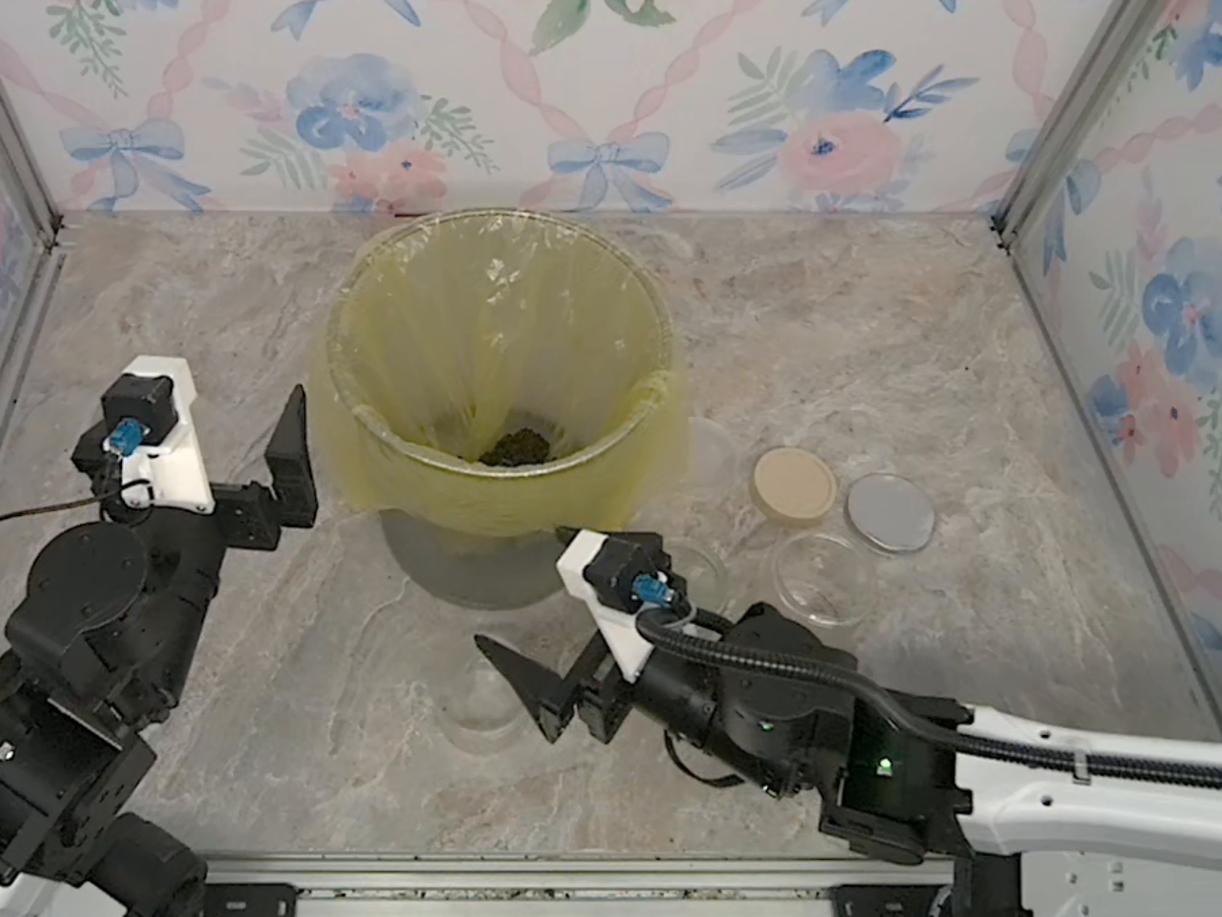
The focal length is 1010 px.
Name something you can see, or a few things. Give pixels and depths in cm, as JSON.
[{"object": "beige round jar lid", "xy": [790, 482], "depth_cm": 99.2}, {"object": "yellow plastic bin liner", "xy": [537, 348], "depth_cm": 89.6}]
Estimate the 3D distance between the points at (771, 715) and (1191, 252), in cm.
75.0
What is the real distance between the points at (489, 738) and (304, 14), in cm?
72.9
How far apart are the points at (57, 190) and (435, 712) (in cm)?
77.8
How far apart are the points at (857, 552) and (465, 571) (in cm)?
36.9
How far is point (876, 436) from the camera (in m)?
1.05
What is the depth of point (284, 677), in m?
0.89
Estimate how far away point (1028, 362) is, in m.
1.10
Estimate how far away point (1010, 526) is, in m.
0.98
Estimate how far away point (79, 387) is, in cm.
108.1
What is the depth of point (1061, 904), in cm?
61.6
